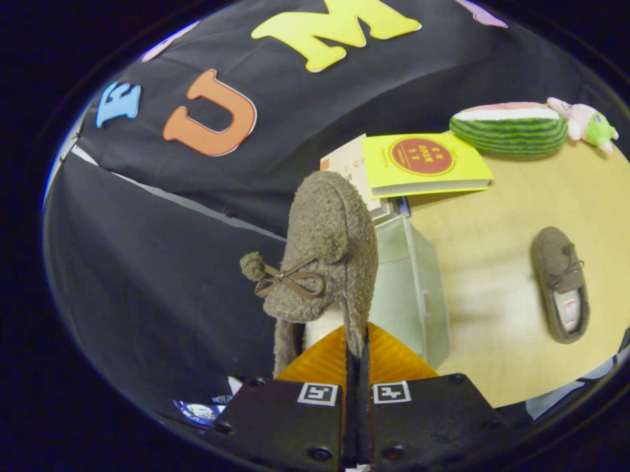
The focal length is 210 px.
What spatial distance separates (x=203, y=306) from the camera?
830mm

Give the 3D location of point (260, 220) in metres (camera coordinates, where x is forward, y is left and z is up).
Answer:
(1.038, 0.272, 0.087)

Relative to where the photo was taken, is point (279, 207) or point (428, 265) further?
point (279, 207)

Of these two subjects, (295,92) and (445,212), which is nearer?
(445,212)

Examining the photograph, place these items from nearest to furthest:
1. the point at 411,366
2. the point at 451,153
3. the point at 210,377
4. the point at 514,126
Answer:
1. the point at 411,366
2. the point at 514,126
3. the point at 451,153
4. the point at 210,377

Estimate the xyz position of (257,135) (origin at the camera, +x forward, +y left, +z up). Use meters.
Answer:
(0.613, 0.201, 0.370)

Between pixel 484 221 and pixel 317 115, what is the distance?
548 millimetres

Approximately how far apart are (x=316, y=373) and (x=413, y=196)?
1.680 feet

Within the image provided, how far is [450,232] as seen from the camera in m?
0.39

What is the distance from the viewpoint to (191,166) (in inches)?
28.09

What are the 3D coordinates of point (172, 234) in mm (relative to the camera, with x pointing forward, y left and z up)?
(780, 623, 16)

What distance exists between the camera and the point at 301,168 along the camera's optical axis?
2.422 ft

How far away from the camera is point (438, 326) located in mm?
258

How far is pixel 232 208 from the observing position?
954 millimetres

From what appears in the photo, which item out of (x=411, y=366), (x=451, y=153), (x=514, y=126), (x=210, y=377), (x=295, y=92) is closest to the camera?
(x=411, y=366)

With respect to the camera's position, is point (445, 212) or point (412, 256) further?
point (445, 212)

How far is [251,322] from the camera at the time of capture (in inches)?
37.49

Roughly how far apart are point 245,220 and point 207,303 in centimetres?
48.6

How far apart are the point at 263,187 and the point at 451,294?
30.16 inches

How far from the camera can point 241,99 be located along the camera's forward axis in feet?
1.60

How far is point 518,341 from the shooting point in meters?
0.19

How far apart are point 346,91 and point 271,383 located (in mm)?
658

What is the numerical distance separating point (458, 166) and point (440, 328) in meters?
0.36
